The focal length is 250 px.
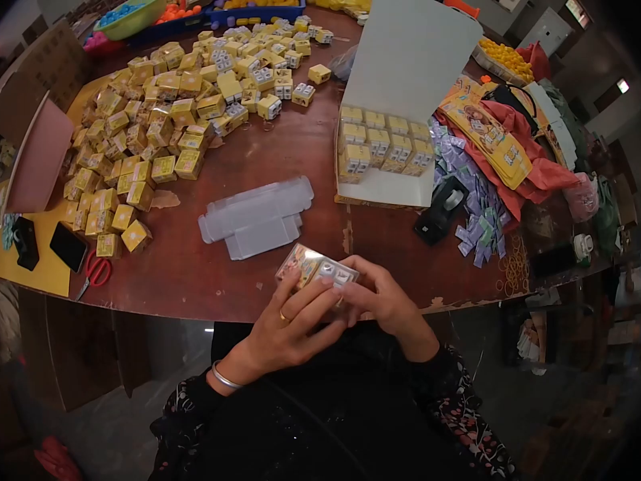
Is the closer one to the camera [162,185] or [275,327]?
[275,327]

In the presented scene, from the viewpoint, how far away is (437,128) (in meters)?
0.555

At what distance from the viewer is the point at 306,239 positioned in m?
0.450

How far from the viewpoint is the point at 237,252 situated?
0.405 m

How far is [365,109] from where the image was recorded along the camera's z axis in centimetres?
45.8

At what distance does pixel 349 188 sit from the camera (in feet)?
1.597

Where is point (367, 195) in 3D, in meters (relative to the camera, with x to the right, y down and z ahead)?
(0.096, -0.090, 0.485)

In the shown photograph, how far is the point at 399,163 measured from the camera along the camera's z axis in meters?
0.493

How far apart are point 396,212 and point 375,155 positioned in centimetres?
12.8

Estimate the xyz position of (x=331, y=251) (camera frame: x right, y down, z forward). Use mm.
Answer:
(20, 21, 462)

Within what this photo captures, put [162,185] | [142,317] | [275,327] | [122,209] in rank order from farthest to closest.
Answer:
[142,317], [162,185], [122,209], [275,327]

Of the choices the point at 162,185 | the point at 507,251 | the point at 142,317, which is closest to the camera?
the point at 162,185

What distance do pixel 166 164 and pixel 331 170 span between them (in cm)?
34.7

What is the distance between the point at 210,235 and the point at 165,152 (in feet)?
0.764

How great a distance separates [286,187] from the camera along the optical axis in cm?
44.1

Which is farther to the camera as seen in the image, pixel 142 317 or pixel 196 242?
pixel 142 317

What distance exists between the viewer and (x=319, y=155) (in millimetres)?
512

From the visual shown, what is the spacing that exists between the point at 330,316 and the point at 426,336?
133 mm

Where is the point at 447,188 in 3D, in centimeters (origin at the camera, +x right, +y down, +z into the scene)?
(27.9, -11.3, 47.9)

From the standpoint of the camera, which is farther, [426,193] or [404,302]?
[426,193]

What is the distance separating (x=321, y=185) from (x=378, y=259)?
0.187 m

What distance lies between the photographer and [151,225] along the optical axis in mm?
412

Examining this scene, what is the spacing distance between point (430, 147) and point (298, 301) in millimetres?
427
